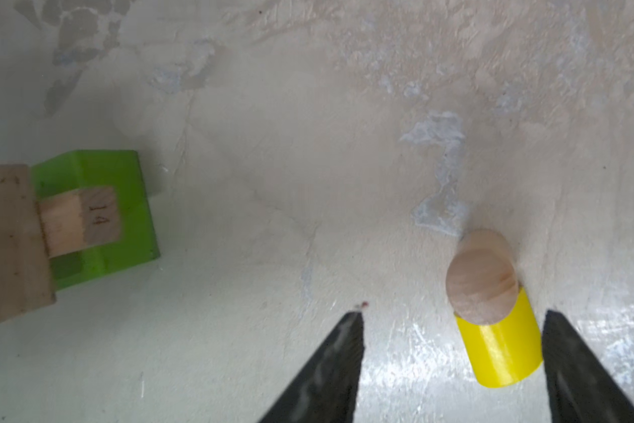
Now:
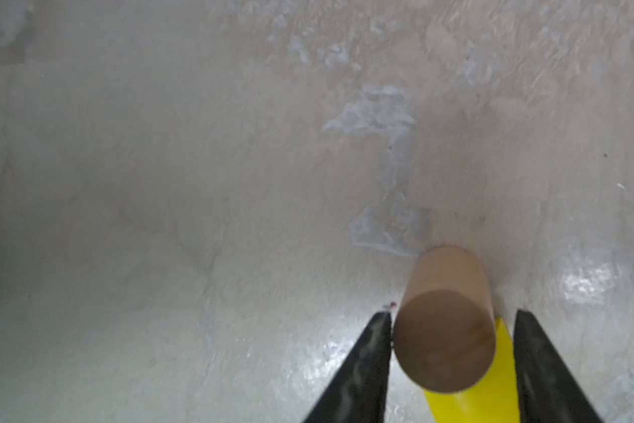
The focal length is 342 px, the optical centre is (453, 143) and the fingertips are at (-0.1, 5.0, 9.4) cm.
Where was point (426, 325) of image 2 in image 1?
[469, 273]
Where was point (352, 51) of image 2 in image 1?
[423, 86]
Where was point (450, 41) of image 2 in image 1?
[492, 82]
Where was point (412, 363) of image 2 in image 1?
[458, 300]
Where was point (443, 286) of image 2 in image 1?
[482, 247]
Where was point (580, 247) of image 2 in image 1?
[585, 236]
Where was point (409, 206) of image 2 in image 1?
[458, 199]
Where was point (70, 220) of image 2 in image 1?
[220, 197]
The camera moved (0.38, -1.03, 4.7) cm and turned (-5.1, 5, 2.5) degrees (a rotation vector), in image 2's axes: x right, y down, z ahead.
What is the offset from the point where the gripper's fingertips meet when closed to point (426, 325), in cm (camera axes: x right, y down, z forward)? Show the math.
Match in image 1: (469, 273)
Lens distortion: small
Corrected for the turn = (469, 273) rotated by (5.1, -5, -2.5) degrees = (444, 239)
Shift in y = 239 - 325 = -86 px
Pixels from centre = 239 - 143 = 96 px
Depth = (focal length · move down - pixels from centre · move ahead) / shift = (342 · (-1.03) - 96 · 4.7) / (-86) = (-352.26 - 451.2) / (-86) = -803.46 / (-86) = 9.3 cm
Right of the camera ≈ -0.7 cm
Down from the camera ≈ 4.7 cm
From the fingertips = (right, down, depth) - fingertips = (-0.7, 4.7, 9.3) - (-0.1, 5.0, 9.4) = (-0.6, -0.3, -0.1) cm
Is that point where the fingertips would close? yes
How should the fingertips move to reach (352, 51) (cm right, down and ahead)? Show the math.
Match in image 1: (423, 86)
Lens distortion: small
Corrected for the turn = (423, 86) rotated by (5.1, -5, -2.5) degrees = (389, 55)
Shift in x = 389 - 352 = 37 px
Pixels from centre = 389 - 453 = -64 px
Depth = (focal length · move right - pixels from centre · move ahead) / shift = (342 · 0.38 - (-64) · 4.7) / 37 = (129.96 - (-300.8)) / 37 = 430.76 / 37 = 11.6 cm
Right of the camera ≈ -3.4 cm
Down from the camera ≈ -2.9 cm
From the fingertips = (right, down, depth) - fingertips = (-3.4, -2.9, 11.6) - (-0.1, 5.0, 9.4) = (-3.3, -7.9, 2.2) cm
Is that point where the fingertips would close? no
